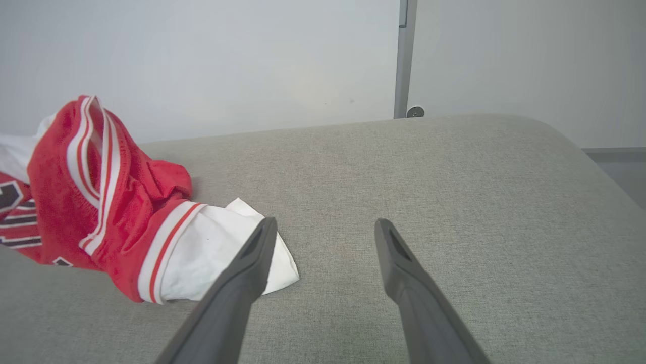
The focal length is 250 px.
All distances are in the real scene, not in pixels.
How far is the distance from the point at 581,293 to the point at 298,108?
0.57 m

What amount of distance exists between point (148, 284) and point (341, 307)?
0.532 ft

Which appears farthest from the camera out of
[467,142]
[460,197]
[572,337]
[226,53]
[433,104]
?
[433,104]

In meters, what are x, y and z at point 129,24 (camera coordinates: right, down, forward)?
(-0.390, -0.319, 0.491)

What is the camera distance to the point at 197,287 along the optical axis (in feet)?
0.71

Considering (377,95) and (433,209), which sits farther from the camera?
(377,95)

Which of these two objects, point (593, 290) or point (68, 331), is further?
point (68, 331)

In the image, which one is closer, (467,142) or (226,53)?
(467,142)

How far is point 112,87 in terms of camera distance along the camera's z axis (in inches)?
22.75

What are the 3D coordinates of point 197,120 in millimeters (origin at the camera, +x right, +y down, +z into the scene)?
(-318, -155, 637)

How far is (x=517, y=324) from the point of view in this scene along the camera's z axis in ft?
0.61

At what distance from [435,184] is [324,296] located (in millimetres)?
181

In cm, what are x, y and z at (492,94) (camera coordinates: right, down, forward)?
(45.0, -22.7, 65.0)

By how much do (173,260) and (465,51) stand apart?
0.69 m

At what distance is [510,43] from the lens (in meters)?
0.56

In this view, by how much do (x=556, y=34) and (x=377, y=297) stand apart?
2.405 feet

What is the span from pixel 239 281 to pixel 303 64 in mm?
551

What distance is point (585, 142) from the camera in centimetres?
74.6

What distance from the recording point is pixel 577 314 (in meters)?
0.18

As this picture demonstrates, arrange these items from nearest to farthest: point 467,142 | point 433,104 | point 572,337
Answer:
point 572,337
point 467,142
point 433,104

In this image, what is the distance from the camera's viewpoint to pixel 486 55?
1.915ft

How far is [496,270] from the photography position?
216mm

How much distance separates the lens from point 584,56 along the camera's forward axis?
0.58 m
